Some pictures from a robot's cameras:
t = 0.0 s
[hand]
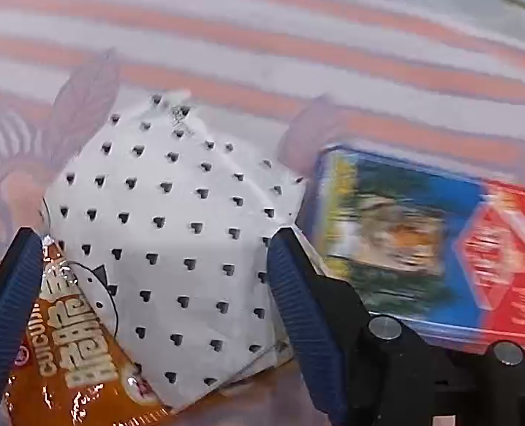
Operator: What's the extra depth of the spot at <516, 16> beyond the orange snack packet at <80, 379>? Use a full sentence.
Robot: Relative to the orange snack packet at <80, 379>, the spot at <516, 16> is further back by 0.104m.
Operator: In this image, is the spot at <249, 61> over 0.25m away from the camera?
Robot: No
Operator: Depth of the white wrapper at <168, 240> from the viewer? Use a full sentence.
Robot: The depth at the white wrapper at <168, 240> is 0.132m.
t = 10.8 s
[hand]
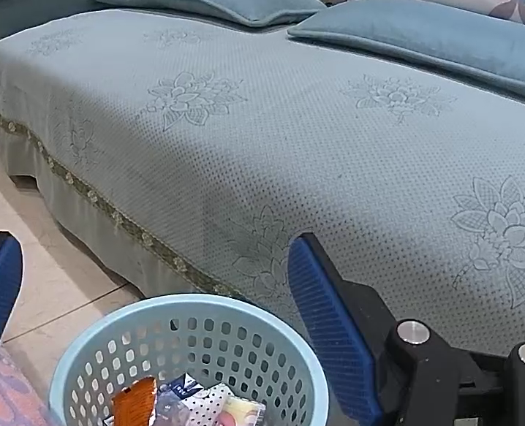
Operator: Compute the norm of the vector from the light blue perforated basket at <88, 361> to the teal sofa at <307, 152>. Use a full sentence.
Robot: In the real scene, the light blue perforated basket at <88, 361> and the teal sofa at <307, 152> are separated by 0.331m, point to point.
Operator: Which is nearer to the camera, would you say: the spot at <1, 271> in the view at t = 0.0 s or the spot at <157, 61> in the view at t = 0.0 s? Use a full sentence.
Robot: Of the spot at <1, 271> in the view at t = 0.0 s and the spot at <157, 61> in the view at t = 0.0 s, the camera is closer to the spot at <1, 271> in the view at t = 0.0 s.
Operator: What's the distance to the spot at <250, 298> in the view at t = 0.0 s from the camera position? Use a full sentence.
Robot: The distance from the camera to the spot at <250, 298> in the view at t = 0.0 s comes out to 0.128m.
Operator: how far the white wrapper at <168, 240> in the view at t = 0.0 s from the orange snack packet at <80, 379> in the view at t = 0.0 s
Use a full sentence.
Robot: As the crow flies, the white wrapper at <168, 240> in the view at t = 0.0 s to the orange snack packet at <80, 379> in the view at t = 0.0 s is 0.051m.
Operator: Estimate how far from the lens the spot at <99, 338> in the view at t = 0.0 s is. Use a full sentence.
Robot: In camera coordinates, the spot at <99, 338> in the view at t = 0.0 s has a depth of 0.130m.
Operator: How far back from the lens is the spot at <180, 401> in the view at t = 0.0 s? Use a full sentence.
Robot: The distance from the camera to the spot at <180, 401> in the view at t = 0.0 s comes out to 0.123m.
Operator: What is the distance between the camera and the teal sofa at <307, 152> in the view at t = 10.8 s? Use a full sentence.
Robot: The teal sofa at <307, 152> in the view at t = 10.8 s has a depth from the camera of 0.496m.
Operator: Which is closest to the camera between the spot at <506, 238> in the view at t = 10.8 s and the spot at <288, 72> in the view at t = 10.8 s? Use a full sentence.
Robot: Looking at the spot at <506, 238> in the view at t = 10.8 s and the spot at <288, 72> in the view at t = 10.8 s, the camera sits closer to the spot at <506, 238> in the view at t = 10.8 s.
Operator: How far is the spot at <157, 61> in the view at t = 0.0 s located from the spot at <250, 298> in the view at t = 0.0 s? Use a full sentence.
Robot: The vector from the spot at <157, 61> in the view at t = 0.0 s to the spot at <250, 298> in the view at t = 0.0 s has a length of 0.119m.
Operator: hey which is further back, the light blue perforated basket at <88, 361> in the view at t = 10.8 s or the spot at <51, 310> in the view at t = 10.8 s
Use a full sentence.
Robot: From the camera's viewpoint, the farther of the light blue perforated basket at <88, 361> in the view at t = 10.8 s and the spot at <51, 310> in the view at t = 10.8 s is the spot at <51, 310> in the view at t = 10.8 s.
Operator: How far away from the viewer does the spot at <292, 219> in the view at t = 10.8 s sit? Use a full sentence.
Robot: In camera coordinates, the spot at <292, 219> in the view at t = 10.8 s has a depth of 0.471m.
